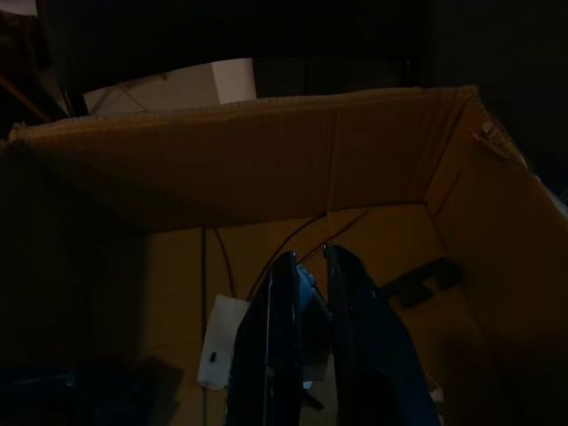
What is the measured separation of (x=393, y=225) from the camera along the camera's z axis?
0.42m

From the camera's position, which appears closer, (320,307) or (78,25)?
(320,307)

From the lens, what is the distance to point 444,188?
1.272 ft

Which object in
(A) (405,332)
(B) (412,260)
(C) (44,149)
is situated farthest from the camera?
(B) (412,260)

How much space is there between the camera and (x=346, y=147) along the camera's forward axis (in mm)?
354

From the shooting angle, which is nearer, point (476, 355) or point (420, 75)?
point (476, 355)

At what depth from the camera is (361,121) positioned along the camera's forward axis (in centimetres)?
33.4

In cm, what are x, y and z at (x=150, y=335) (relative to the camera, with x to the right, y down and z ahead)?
(-13.5, 12.8, 36.1)

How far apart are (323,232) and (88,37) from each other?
1.075 ft

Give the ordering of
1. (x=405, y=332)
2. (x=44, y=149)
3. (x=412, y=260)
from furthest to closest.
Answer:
(x=412, y=260) > (x=44, y=149) > (x=405, y=332)

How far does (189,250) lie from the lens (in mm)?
408

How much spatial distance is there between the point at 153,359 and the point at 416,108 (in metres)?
0.35

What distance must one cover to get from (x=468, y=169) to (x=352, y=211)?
134 millimetres

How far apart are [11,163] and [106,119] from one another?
0.283ft

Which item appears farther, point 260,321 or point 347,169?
point 347,169

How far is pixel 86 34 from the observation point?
1.233 feet

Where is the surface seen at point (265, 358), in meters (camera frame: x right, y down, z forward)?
(-0.003, 0.028, 0.066)

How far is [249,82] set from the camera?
0.64 metres

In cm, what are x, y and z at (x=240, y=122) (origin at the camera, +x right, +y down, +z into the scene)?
(-3.9, -7.5, 31.8)

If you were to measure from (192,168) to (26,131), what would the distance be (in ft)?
0.47

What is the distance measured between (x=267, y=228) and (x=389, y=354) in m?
0.36

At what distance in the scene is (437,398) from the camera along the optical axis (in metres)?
0.31

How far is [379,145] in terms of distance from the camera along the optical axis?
1.171ft
